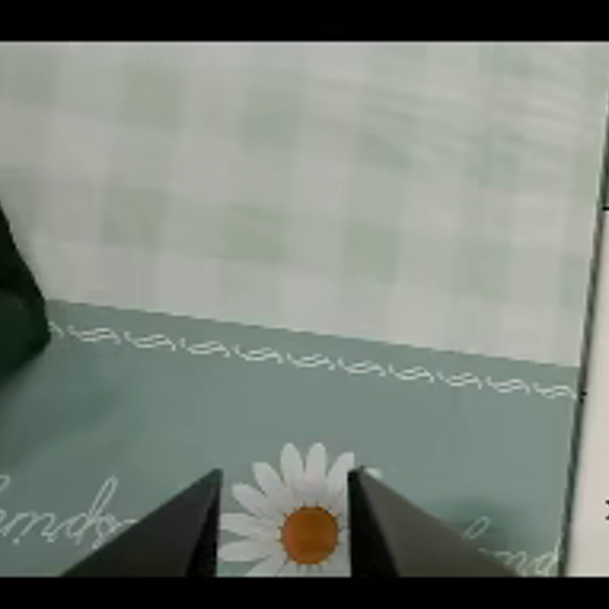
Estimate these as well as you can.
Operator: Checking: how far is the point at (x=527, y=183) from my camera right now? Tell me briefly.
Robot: About 53.5 cm from the camera.
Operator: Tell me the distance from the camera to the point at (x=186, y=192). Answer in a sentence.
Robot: The point at (x=186, y=192) sits about 48.8 cm away.
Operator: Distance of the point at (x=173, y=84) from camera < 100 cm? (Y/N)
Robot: Y
